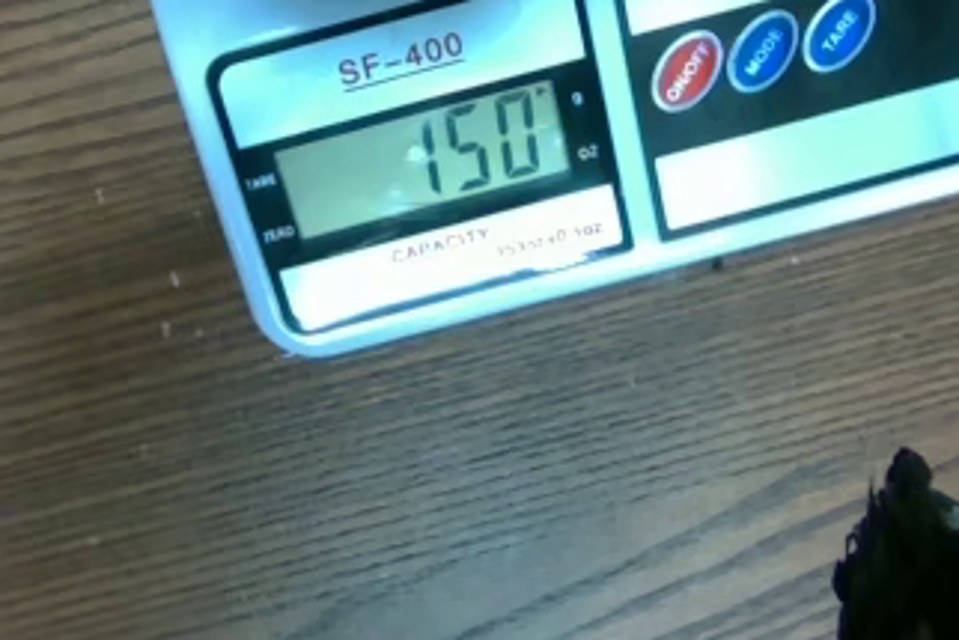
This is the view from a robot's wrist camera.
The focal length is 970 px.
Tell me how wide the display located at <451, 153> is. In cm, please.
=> 1.7 centimetres
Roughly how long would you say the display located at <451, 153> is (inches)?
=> 2.0 inches
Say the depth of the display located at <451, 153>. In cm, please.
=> 18.0 centimetres
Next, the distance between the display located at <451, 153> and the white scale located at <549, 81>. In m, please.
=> 0.022 metres
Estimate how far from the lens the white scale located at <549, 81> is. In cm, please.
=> 17.6 centimetres
